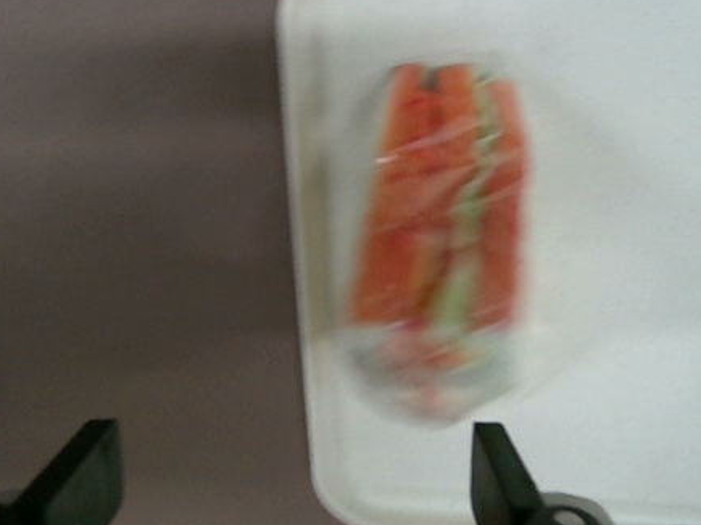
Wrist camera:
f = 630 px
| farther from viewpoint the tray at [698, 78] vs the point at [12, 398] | point at [12, 398] |
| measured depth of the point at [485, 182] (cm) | 22.0 |
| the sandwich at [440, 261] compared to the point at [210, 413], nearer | sandwich at [440, 261] |
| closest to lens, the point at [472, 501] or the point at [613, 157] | point at [472, 501] |
